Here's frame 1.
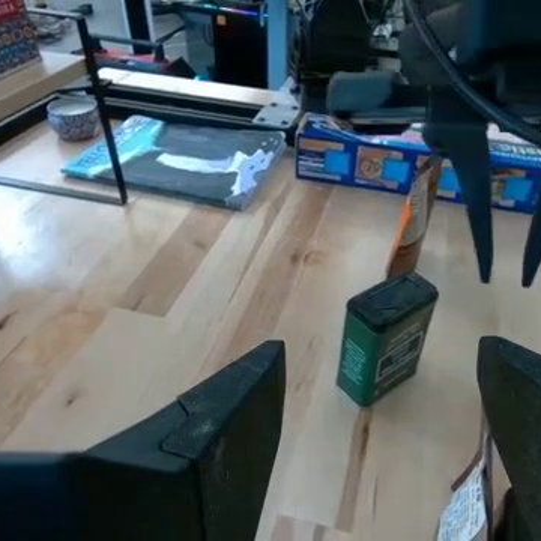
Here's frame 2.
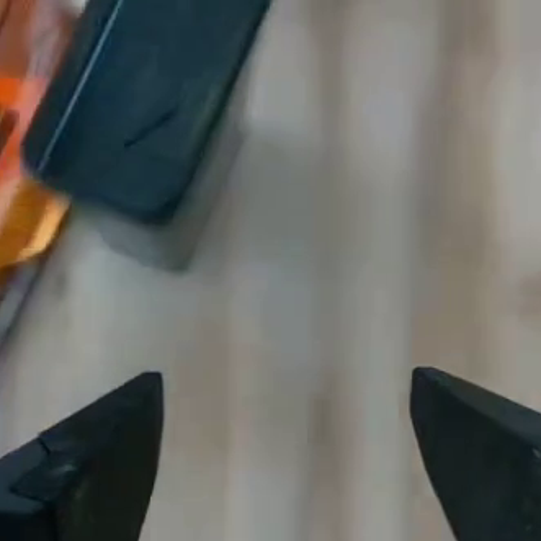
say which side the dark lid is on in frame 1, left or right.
Right.
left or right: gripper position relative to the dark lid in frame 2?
Right.
